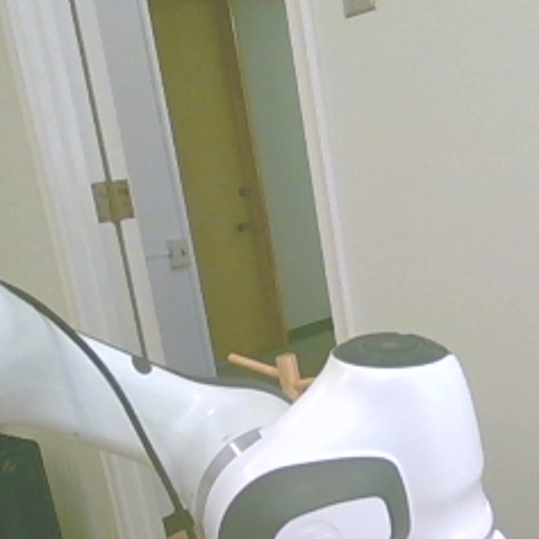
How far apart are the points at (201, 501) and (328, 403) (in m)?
0.09
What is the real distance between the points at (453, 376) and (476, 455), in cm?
5.3
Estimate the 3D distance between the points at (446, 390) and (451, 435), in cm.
2.7
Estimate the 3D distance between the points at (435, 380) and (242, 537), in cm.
13.7
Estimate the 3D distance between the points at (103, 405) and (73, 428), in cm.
2.1
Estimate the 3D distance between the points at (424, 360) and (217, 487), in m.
0.14
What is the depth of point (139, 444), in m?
0.56
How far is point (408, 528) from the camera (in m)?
0.52
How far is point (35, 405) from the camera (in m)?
0.51
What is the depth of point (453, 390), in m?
0.52
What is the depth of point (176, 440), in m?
0.57
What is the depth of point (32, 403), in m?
0.51
